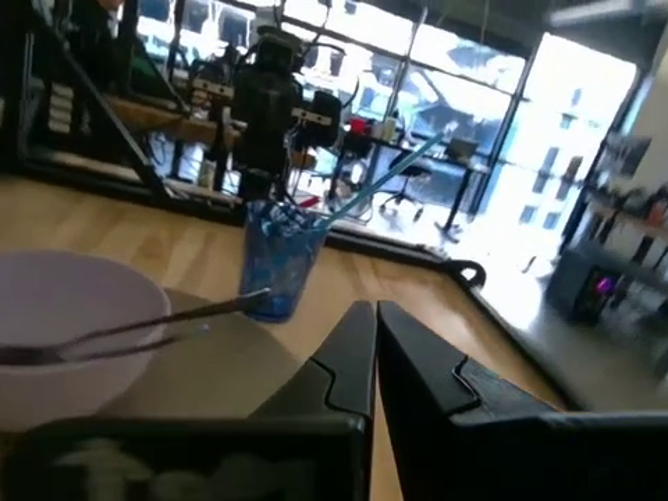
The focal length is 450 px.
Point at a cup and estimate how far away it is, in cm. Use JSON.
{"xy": [285, 234], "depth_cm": 43.9}
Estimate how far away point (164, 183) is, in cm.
70.4
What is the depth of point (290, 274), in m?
0.460
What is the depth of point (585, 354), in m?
2.812
